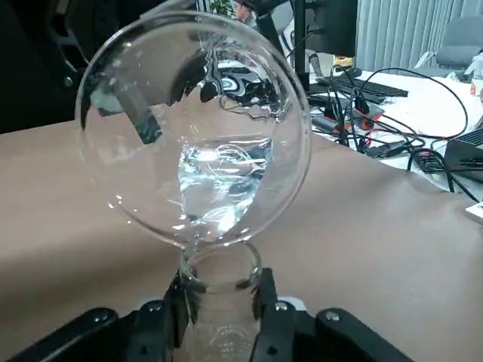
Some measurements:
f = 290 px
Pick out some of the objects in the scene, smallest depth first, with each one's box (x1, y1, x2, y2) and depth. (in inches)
1. round clear glass dish: [75, 11, 311, 247], 8.1 in
2. black cable: [407, 148, 454, 193], 18.3 in
3. black cable: [330, 65, 352, 147], 27.4 in
4. black computer keyboard: [309, 75, 408, 104], 37.3 in
5. black computer monitor: [305, 0, 358, 57], 38.6 in

